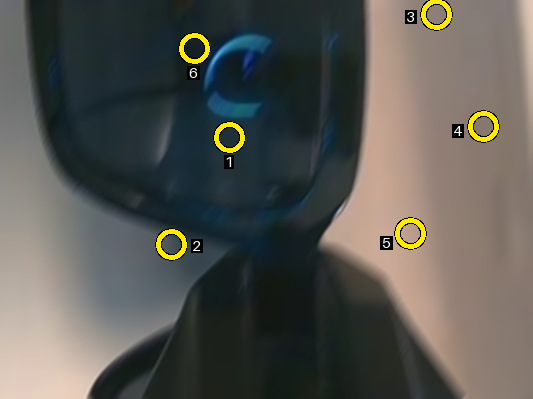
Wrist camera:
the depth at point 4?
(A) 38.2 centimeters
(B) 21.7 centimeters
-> B
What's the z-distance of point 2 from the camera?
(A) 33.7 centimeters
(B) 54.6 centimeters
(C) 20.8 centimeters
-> C
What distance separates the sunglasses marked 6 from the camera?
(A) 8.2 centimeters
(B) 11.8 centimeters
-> B
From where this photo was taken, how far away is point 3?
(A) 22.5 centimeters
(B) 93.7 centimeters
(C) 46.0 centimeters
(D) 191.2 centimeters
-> A
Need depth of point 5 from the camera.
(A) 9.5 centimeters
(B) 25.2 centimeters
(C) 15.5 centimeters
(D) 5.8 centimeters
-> B
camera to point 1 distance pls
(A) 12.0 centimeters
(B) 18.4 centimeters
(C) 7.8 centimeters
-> A
